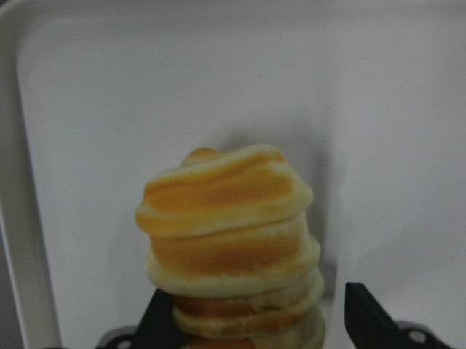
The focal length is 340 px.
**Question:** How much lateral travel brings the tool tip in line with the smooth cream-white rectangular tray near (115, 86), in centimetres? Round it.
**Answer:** 6 centimetres left.

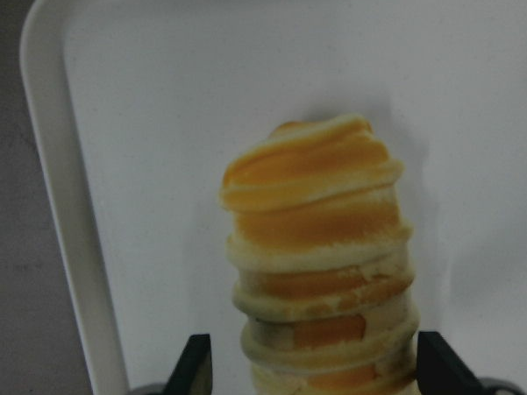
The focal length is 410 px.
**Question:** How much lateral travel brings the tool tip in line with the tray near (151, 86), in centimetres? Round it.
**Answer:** 6 centimetres left.

